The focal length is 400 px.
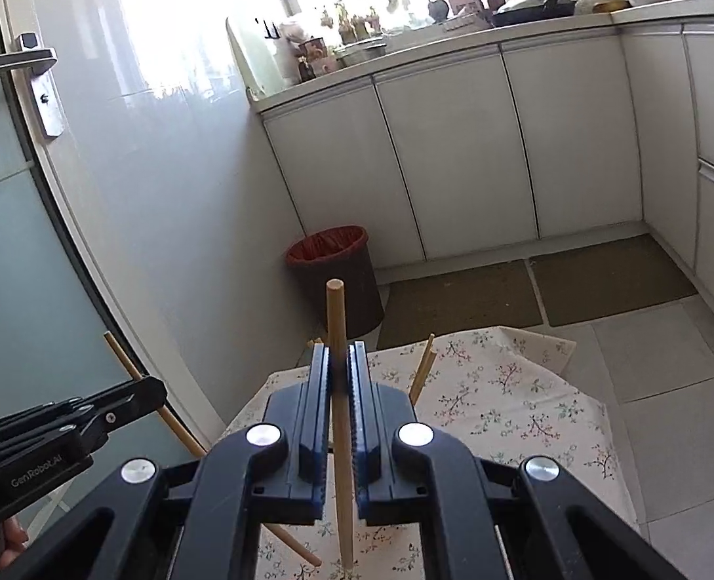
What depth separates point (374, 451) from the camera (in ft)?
0.258

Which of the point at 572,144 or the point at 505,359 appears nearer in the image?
the point at 505,359

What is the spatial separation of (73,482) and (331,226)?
45.50 inches

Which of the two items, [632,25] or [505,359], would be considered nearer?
[505,359]

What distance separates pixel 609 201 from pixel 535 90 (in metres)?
0.447

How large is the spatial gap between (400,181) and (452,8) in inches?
33.74

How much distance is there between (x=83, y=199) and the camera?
48.0 centimetres

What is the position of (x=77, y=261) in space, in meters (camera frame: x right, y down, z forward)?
(-0.397, -0.033, 0.476)

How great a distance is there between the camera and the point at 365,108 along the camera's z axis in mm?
1151

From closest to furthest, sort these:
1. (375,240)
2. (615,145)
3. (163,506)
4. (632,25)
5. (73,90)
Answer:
(163,506) < (73,90) < (632,25) < (615,145) < (375,240)

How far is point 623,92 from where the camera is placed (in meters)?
0.925

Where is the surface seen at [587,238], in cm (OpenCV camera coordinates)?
(80.0, -16.2, 123.2)

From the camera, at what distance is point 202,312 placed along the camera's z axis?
884 millimetres

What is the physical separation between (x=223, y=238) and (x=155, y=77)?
45.0cm

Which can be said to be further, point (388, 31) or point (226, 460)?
point (388, 31)

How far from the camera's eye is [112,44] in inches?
25.08

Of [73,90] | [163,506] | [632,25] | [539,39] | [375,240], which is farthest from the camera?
[375,240]

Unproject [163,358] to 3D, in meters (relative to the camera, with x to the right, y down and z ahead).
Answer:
(-0.315, 0.118, 0.603)

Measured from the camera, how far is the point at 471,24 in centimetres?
127.2

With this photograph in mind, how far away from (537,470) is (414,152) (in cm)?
122.8

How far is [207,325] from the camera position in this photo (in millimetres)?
893

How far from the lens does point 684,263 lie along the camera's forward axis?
2.942ft

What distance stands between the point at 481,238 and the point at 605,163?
0.499 meters
